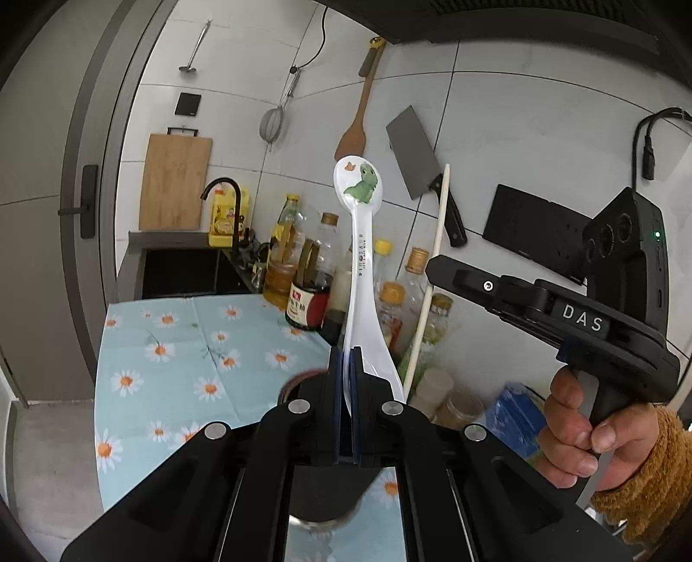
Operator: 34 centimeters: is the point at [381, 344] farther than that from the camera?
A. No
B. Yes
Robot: A.
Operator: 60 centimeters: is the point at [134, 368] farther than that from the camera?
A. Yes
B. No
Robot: B.
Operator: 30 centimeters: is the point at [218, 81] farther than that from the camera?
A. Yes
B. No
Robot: A.
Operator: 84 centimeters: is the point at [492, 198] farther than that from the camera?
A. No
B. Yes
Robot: A.
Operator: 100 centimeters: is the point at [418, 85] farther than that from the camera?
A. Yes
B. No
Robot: B.
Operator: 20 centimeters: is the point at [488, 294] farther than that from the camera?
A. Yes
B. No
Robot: B.
